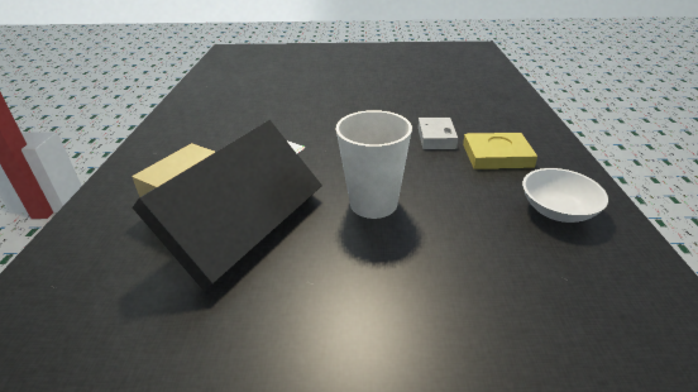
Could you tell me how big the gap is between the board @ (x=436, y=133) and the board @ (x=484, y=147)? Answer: About 12 millimeters.
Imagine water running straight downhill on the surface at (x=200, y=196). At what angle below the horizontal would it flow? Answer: About 46°.
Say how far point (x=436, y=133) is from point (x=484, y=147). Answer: About 73 millimeters.
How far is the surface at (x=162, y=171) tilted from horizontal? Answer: About 0°.
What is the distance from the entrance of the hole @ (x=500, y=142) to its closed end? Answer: About 3 millimeters.
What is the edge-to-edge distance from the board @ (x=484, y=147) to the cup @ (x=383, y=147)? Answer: About 123 millimeters.
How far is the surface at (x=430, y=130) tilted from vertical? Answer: About 89°.
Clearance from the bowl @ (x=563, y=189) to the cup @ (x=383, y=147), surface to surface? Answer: About 139 millimeters.
